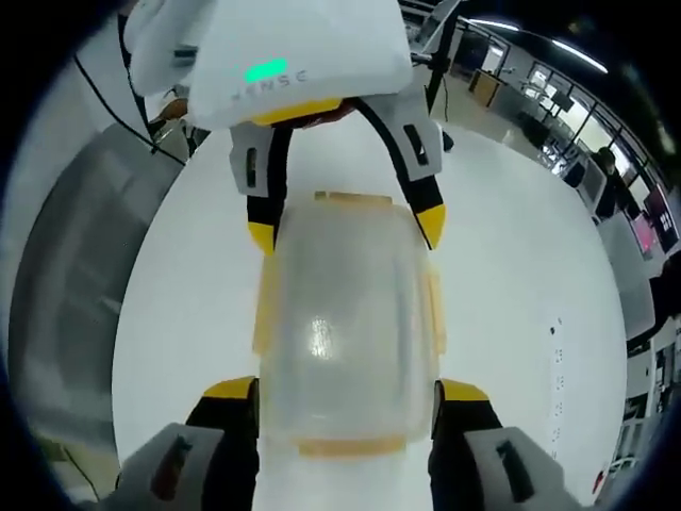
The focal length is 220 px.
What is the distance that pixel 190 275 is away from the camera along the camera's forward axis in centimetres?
20.6

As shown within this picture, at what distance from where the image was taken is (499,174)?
345mm

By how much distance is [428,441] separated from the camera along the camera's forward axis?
0.154 meters

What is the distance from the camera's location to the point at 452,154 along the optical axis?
13.55 inches

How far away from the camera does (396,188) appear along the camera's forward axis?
28.1 centimetres

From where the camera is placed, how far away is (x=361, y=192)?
0.893 ft

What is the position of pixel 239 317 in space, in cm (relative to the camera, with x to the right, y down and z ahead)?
(-9.7, 4.4, 19.4)

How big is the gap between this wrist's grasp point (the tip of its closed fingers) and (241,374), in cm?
11.7

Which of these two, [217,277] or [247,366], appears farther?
[217,277]

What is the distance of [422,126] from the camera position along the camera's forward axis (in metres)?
0.092

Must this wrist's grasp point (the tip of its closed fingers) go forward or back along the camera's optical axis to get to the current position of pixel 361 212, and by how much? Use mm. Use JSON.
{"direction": "forward", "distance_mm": 50}

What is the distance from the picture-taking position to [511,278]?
239 mm

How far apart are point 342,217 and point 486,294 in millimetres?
191

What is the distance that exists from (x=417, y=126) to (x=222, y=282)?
215 millimetres

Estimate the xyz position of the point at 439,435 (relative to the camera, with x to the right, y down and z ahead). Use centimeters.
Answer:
(3.9, 6.6, 6.6)

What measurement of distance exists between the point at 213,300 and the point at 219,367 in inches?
2.65

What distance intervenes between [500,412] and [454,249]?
20.5cm

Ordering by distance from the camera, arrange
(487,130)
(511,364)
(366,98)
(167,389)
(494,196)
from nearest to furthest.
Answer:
(366,98)
(167,389)
(511,364)
(494,196)
(487,130)

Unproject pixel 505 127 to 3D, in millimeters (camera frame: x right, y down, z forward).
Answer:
(2755, -2435, 2411)

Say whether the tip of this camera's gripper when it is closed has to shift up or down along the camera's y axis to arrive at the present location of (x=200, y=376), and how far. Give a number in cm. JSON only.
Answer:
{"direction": "down", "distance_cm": 4.4}

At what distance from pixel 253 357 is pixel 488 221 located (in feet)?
1.138

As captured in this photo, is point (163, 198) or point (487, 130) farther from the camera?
point (487, 130)

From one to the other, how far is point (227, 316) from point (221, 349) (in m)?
0.033

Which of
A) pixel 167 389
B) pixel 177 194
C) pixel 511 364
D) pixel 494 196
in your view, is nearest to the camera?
pixel 167 389

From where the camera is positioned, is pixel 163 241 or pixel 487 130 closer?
pixel 163 241

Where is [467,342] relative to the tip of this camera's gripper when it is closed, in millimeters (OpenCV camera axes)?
(119, 18, 72)

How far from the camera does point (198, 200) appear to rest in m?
0.252
